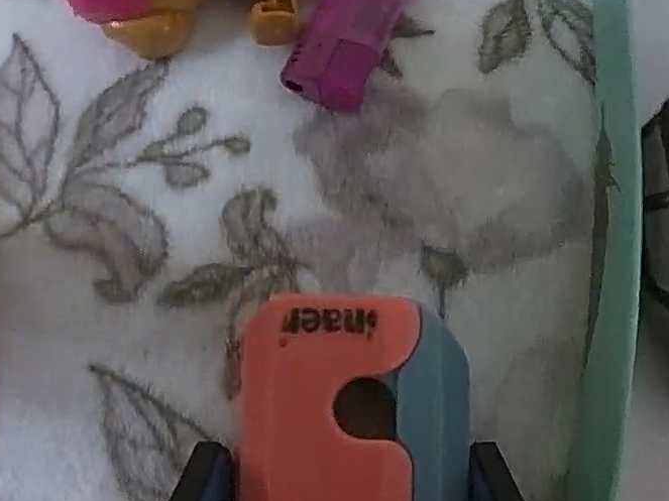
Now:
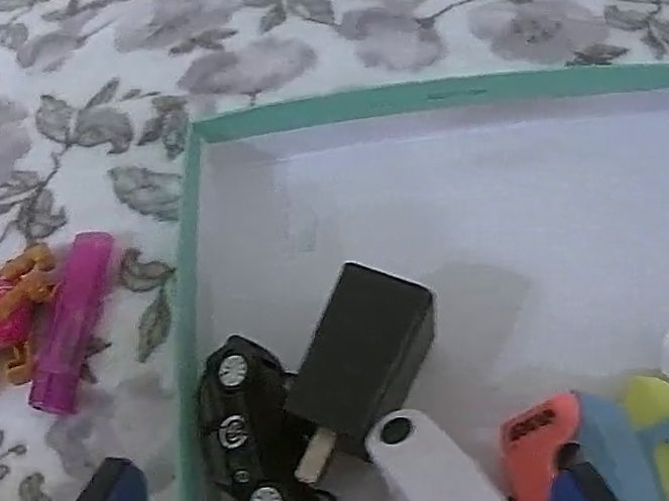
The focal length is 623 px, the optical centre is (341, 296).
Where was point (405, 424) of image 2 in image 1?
out of view
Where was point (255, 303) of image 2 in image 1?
[655, 61]
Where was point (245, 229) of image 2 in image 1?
out of view
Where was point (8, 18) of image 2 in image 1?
out of view
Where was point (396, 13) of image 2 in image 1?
out of view
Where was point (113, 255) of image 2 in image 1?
out of view
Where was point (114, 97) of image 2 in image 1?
out of view
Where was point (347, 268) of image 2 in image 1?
out of view
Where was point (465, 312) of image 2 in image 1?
out of view
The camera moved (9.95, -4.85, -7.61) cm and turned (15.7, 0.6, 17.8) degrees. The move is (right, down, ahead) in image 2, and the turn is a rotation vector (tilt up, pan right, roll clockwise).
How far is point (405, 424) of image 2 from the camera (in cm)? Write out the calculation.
In image 1: out of view, so can't triangulate
Estimated depth ~ 17.0 cm
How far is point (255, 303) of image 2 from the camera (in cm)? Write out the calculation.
In image 1: (655, 61)
Lens distortion: too large to triangulate
Estimated depth ~ 23.8 cm
